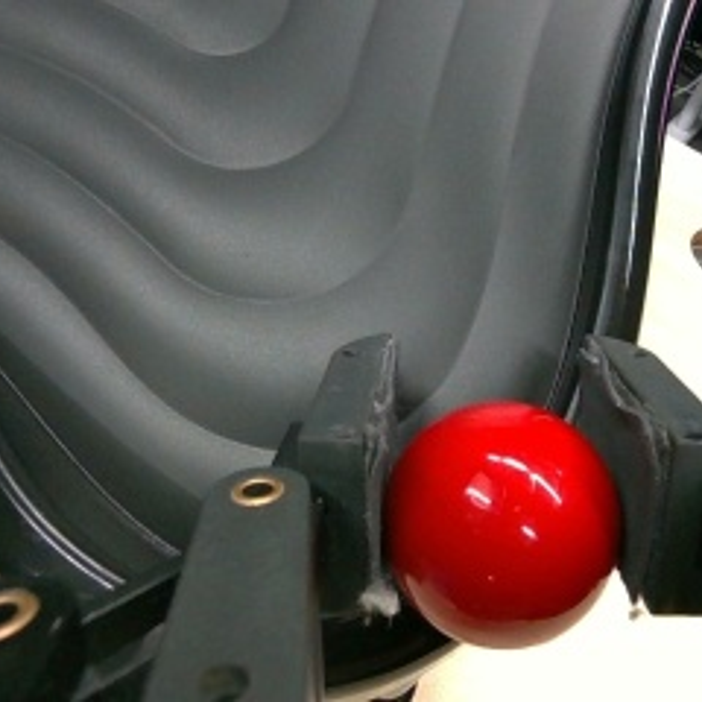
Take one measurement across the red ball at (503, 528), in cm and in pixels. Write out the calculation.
Real size ≈ 3.3 cm
Edges: (503, 402), (503, 647)
Size in the image = 647 - 402 = 245 px
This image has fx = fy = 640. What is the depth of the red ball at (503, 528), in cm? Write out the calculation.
Depth = focal length × real size / size in the image = 640 × 3.3 / 245 = 8.6 cm
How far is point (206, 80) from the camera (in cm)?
18.3
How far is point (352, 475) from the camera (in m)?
0.077
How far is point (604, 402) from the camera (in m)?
0.094
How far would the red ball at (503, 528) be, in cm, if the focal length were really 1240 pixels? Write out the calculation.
Depth = focal length × real size / size in the image = 1240 × 3.3 / 245 = 16.7 cm
